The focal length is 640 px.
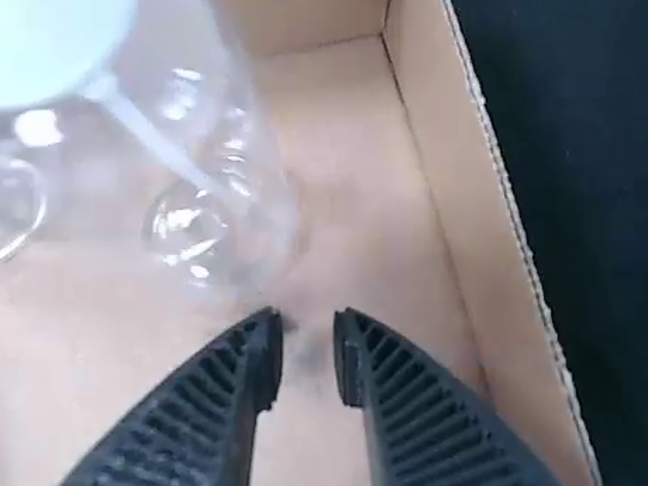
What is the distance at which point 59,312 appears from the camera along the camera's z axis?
17.0 centimetres

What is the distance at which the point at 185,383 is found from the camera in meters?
0.108

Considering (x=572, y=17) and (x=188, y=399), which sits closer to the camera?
(x=188, y=399)

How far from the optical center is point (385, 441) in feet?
0.318

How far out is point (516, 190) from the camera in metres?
0.167

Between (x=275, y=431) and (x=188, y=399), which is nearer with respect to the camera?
(x=188, y=399)

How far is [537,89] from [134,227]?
114 millimetres

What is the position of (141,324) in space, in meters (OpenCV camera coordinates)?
(-0.047, 0.021, 0.168)

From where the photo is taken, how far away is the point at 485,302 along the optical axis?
0.147 metres

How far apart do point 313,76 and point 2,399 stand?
117 mm

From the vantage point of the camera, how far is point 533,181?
16.7cm

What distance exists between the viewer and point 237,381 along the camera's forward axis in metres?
0.110

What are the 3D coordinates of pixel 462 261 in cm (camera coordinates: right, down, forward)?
(3.4, 0.5, 15.7)

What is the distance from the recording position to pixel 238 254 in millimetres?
169

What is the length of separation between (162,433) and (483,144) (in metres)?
0.079

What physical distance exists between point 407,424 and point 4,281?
122 mm

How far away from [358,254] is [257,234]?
0.027 m

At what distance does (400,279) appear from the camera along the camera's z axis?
0.165 metres

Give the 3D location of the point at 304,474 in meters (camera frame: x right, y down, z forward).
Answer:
(-0.005, 0.057, 0.158)

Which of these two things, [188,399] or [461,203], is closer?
[188,399]
